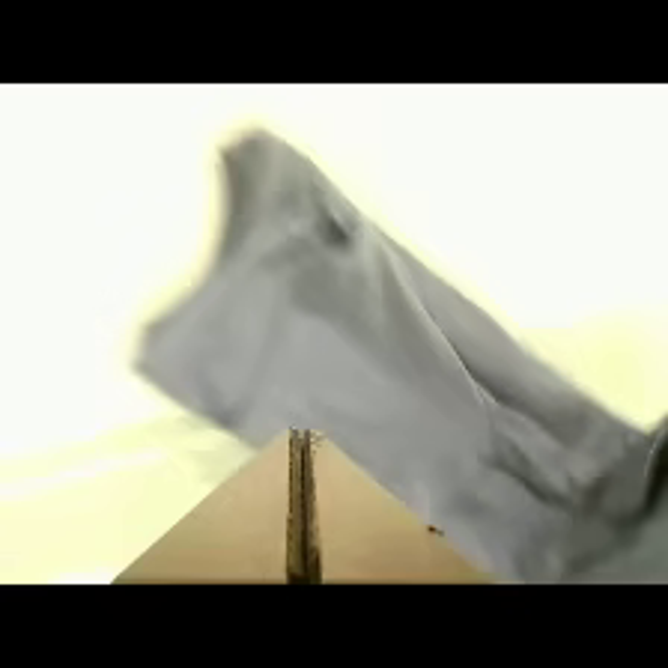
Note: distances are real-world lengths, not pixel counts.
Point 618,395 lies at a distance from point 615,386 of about 0.8 cm.
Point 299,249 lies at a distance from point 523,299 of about 18.8 cm.
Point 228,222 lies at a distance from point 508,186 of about 21.8 cm.
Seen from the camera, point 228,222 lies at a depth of 43.1 cm.
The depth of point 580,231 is 55.5 cm.
